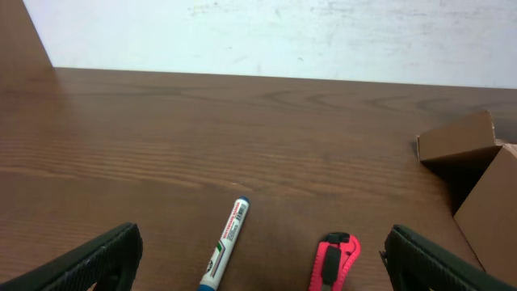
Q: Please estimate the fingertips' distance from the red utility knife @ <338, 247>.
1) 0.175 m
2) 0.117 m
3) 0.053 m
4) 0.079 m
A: 1) 0.175 m
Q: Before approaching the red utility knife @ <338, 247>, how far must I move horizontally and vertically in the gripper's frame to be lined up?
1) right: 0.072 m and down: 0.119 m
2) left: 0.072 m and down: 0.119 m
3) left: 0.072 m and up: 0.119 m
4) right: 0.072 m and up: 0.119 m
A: 1) right: 0.072 m and down: 0.119 m
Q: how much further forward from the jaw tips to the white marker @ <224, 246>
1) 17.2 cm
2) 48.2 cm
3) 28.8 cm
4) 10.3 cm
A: 4) 10.3 cm
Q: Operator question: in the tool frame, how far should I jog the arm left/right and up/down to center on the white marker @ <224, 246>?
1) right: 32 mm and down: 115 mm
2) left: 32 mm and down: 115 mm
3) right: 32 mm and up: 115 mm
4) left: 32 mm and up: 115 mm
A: 2) left: 32 mm and down: 115 mm
